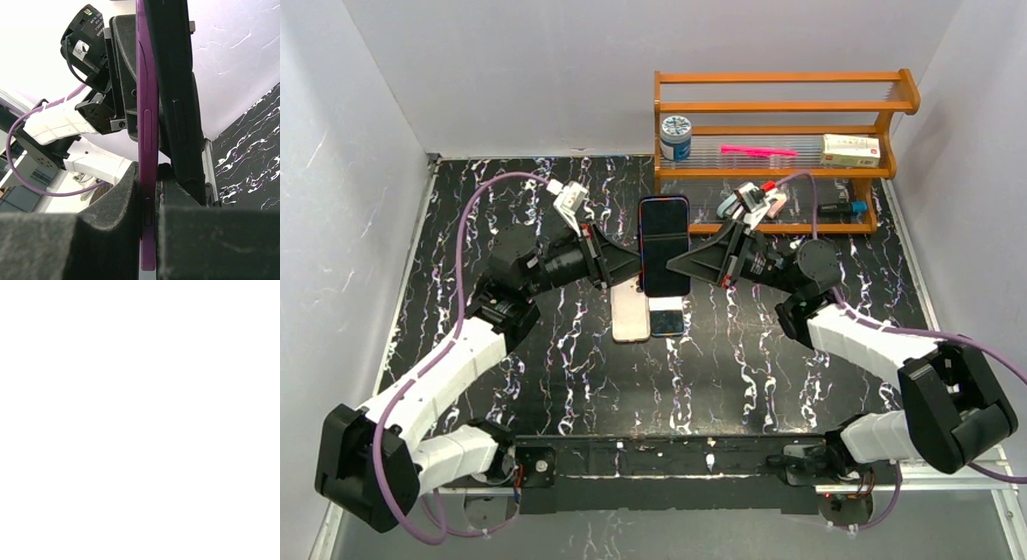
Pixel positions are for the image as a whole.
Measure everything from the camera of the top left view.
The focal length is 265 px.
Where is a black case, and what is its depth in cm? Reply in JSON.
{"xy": [174, 91], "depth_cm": 9.3}
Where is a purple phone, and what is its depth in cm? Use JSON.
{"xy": [146, 109], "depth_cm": 9.5}
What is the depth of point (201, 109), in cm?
77.0
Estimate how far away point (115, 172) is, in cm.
52.1
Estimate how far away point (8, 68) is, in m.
0.73
